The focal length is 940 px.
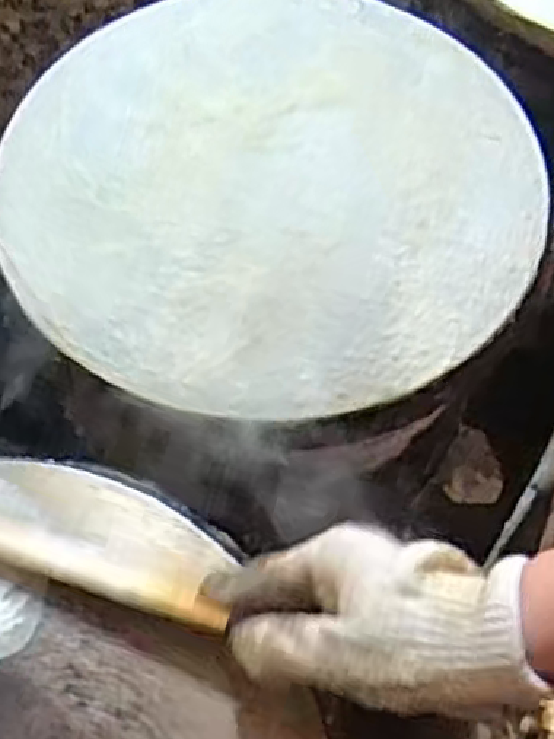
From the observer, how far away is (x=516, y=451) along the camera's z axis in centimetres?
108.4

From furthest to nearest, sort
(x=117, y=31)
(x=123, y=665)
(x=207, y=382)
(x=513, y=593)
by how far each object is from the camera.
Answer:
1. (x=117, y=31)
2. (x=207, y=382)
3. (x=123, y=665)
4. (x=513, y=593)

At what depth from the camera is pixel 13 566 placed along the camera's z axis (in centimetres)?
51.3

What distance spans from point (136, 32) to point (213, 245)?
0.23 meters

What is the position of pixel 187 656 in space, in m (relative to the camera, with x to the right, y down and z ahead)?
(-0.047, 0.148, 0.504)

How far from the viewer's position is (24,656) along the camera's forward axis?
499 millimetres

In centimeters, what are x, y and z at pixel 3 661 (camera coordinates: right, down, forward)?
(-14.1, 14.9, 49.8)

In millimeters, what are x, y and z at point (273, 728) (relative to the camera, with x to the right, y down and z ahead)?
(-2, 177, 486)

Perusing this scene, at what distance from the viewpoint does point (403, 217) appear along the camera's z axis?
63.5cm

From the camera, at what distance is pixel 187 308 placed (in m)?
0.60

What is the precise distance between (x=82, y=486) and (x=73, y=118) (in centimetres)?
28.2

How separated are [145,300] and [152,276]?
0.02 meters

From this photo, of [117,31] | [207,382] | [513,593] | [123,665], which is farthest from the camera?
[117,31]

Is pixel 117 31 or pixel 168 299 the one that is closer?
pixel 168 299

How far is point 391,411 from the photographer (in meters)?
0.59

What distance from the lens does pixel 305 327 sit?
59.9 centimetres

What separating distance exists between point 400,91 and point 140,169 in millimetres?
203

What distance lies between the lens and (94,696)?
0.49 meters

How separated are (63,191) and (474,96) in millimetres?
313

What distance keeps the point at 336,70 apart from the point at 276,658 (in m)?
0.44

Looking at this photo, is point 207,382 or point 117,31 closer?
point 207,382

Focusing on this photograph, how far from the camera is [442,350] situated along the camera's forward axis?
0.59m
